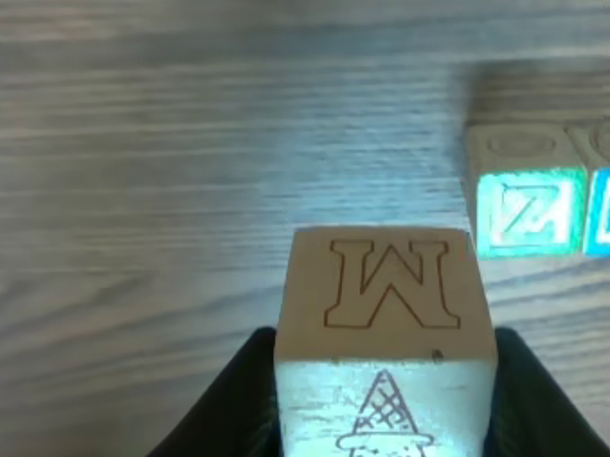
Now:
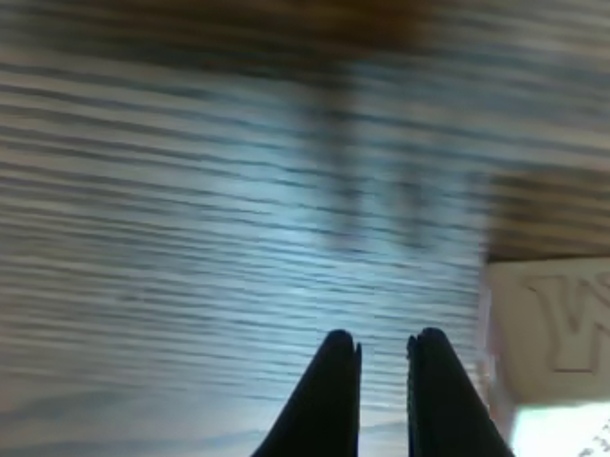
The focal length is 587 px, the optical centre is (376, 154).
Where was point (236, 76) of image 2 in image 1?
[150, 67]
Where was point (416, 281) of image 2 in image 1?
[280, 168]
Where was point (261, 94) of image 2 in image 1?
[164, 73]
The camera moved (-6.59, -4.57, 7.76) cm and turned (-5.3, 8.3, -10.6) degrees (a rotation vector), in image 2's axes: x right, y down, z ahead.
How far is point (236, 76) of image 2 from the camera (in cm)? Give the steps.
In image 1: (150, 67)
Lens distortion: small
Corrected for the turn = (150, 67) rotated by (5.3, -8.3, 10.6) degrees = (67, -50)
Parallax in x = 67 - 236 = -169 px
Pixels from centre = 67 - 376 = -309 px
Depth = (focal length * move right - pixels from centre * move ahead) / parallax = (587 * (-6.59) - (-309) * 7.76) / (-169) = (-3868.33 - (-2397.84)) / (-169) = -1470.49 / (-169) = 8.7 cm
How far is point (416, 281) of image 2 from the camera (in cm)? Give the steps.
In image 1: (280, 168)
Lens distortion: small
Corrected for the turn = (280, 168) rotated by (5.3, -8.3, 10.6) degrees = (194, 87)
Parallax in x = 194 - 416 = -222 px
Pixels from centre = 194 - 376 = -182 px
Depth = (focal length * move right - pixels from centre * move ahead) / parallax = (587 * (-6.59) - (-182) * 7.76) / (-222) = (-3868.33 - (-1412.32)) / (-222) = -2456.01 / (-222) = 11.1 cm
